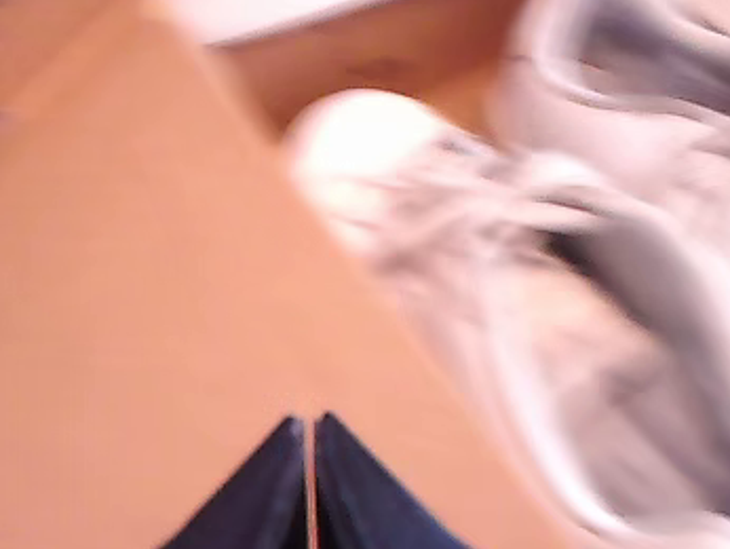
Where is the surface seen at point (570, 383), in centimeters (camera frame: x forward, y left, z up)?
(31.1, -6.5, -3.4)

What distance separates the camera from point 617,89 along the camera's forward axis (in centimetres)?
41.8

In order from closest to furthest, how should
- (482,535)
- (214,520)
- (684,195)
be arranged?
(214,520), (482,535), (684,195)

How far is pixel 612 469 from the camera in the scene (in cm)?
30.4

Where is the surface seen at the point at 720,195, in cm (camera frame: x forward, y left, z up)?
(36.4, -13.0, 2.9)

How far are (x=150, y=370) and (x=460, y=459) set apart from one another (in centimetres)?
9.9

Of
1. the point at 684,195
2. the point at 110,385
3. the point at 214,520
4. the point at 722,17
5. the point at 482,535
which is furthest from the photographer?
the point at 722,17

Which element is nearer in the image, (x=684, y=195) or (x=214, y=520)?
(x=214, y=520)

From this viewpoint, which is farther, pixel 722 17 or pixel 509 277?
pixel 722 17

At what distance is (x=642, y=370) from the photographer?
31.0 cm

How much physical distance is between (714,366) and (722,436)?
0.066ft

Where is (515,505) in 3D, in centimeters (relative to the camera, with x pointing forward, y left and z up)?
(22.3, -3.4, -5.3)

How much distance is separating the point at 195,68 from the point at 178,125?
22 mm

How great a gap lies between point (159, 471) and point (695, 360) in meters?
0.16

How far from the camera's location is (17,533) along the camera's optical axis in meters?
0.28

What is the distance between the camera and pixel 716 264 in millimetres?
296

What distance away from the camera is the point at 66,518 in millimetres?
274

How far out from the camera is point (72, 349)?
29.6 cm

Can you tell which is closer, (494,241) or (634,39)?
(494,241)

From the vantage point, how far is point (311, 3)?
410mm

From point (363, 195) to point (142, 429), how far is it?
0.493 feet

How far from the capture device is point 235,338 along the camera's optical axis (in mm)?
270

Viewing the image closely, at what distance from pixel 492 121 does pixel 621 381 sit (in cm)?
20.1
